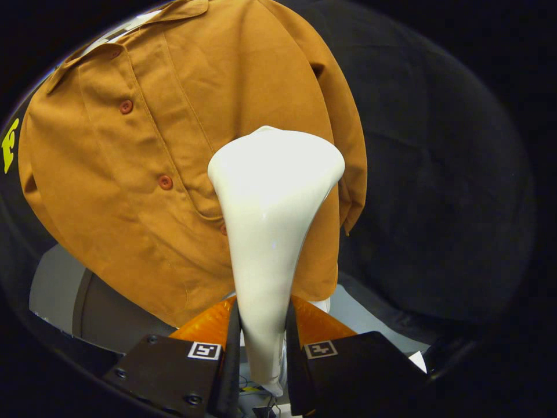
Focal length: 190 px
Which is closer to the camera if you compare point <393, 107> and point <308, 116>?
point <308, 116>
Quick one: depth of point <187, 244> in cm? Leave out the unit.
18.2
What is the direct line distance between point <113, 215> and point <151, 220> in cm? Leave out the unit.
4.8
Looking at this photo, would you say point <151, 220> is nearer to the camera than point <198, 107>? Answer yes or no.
no
